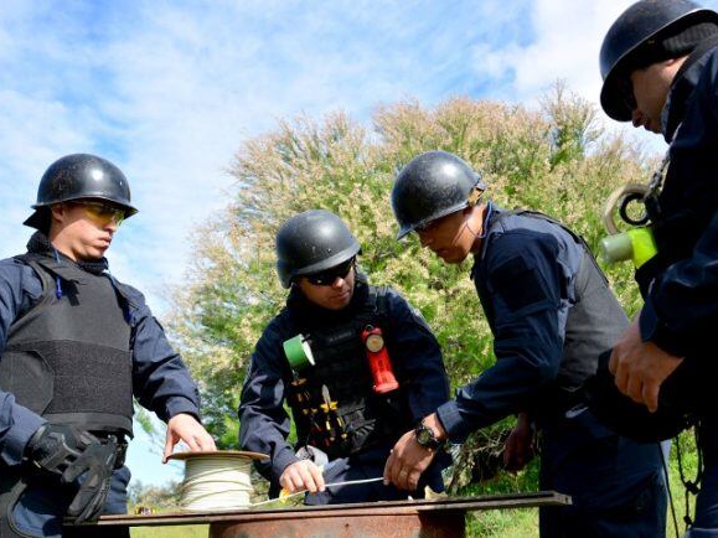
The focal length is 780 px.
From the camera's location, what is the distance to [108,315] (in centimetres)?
419

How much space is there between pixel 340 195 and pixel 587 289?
38.7 feet

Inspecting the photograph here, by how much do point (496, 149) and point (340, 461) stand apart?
1448cm

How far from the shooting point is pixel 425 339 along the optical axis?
4638 millimetres

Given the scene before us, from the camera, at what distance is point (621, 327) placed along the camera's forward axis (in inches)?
143

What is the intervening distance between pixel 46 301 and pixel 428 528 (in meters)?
2.22

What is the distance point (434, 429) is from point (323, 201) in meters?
12.1

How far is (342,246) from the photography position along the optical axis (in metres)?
4.78

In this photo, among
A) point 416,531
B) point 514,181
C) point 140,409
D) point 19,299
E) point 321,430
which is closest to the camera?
point 416,531

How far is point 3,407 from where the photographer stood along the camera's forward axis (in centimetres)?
349

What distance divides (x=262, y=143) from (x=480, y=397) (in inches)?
581

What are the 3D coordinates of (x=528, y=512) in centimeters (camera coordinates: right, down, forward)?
(288, 413, 1306)

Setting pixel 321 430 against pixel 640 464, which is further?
pixel 321 430

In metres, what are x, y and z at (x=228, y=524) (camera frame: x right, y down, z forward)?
(-0.51, 1.01, 3.12)

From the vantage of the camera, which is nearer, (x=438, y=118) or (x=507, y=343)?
(x=507, y=343)

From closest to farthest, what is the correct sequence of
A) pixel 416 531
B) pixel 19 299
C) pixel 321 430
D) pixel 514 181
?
pixel 416 531
pixel 19 299
pixel 321 430
pixel 514 181

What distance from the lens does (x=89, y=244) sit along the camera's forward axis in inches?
171

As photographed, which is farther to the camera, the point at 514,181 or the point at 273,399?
the point at 514,181

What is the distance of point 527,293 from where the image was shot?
11.3 feet

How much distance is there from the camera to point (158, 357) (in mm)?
4443

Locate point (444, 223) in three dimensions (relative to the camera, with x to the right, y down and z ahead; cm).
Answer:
(46, -24, 415)

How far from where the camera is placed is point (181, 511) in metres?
3.38

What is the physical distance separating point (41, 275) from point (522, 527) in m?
9.93
